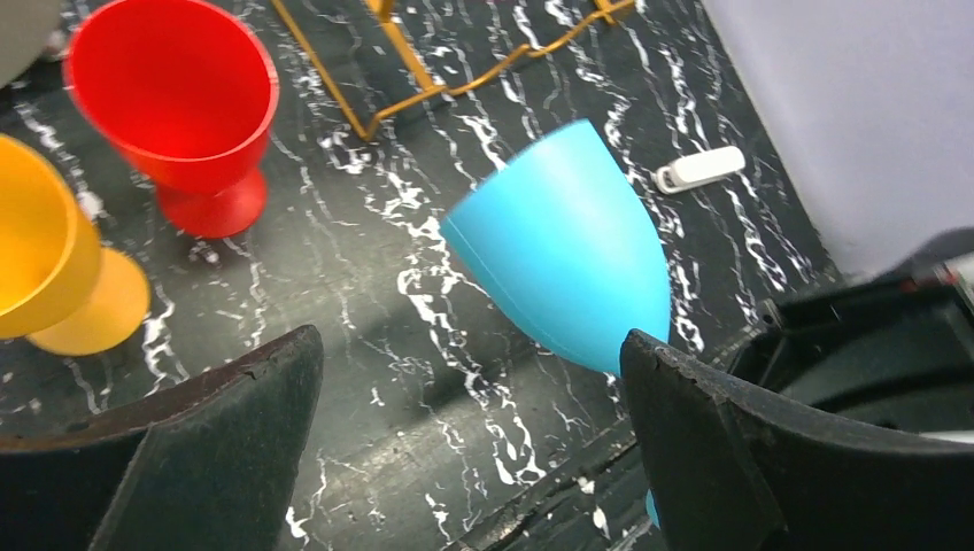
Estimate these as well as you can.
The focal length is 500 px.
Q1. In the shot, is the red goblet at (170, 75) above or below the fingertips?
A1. above

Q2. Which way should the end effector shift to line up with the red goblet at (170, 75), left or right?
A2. left

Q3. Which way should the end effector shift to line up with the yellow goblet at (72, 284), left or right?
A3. left

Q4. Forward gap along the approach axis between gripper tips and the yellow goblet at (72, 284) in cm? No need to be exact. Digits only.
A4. 5

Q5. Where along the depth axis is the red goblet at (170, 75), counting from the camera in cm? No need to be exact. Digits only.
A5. 27

